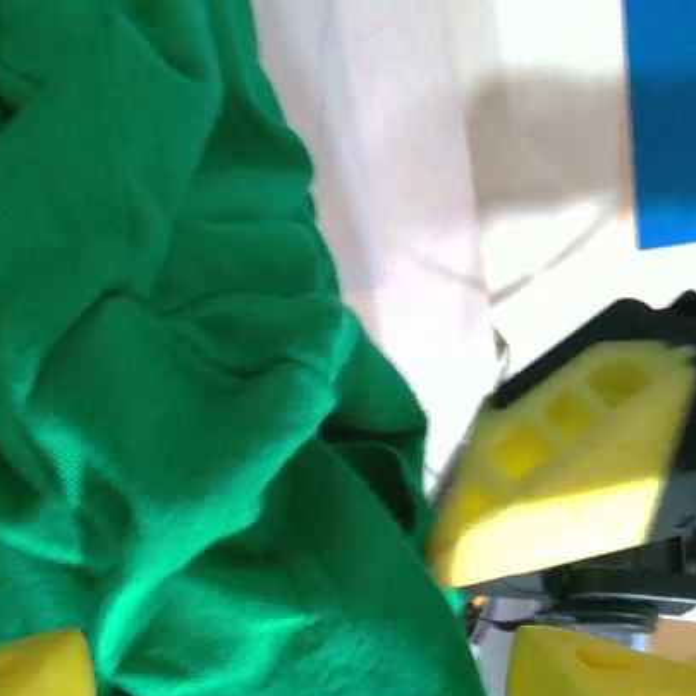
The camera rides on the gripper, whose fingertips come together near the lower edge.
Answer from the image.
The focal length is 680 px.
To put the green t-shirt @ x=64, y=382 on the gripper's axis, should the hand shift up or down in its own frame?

up

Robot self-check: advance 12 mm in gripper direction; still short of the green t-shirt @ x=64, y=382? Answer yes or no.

yes

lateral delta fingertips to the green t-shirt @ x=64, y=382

3.6 cm to the left

